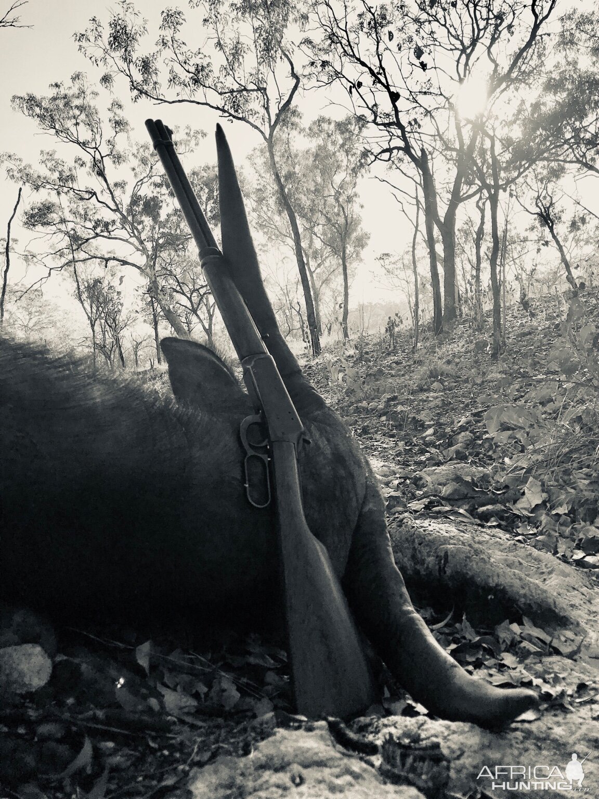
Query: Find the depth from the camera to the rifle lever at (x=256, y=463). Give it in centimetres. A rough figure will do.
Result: around 97 centimetres
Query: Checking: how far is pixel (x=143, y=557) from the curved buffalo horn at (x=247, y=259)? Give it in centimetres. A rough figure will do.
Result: around 61 centimetres
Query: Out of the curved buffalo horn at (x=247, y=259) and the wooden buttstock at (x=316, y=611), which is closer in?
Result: the wooden buttstock
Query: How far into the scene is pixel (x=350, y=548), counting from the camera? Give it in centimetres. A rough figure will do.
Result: around 107 centimetres
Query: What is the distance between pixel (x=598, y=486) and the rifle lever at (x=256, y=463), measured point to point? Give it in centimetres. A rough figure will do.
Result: around 121 centimetres
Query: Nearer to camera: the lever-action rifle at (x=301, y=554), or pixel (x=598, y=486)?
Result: the lever-action rifle at (x=301, y=554)
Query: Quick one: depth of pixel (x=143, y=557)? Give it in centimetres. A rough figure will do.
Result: around 87 centimetres
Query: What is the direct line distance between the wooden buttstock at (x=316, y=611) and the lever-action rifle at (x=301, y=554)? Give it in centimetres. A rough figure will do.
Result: around 8 centimetres
